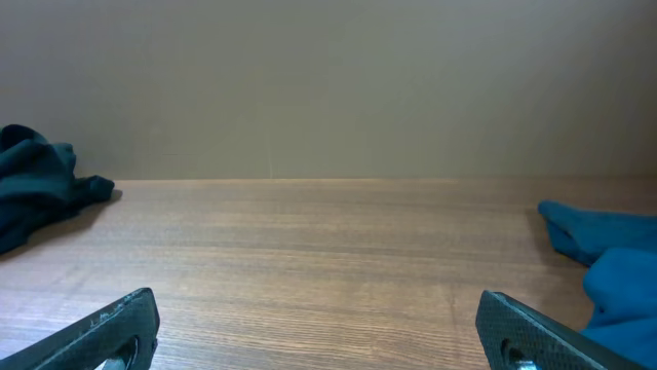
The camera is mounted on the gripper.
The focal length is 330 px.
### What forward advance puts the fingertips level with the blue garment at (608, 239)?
212 mm.

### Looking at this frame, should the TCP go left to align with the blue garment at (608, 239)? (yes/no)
No.

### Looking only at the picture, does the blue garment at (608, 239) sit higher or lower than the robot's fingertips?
Higher.

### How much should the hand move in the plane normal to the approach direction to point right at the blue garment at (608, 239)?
Right: 287 mm, down: 120 mm.

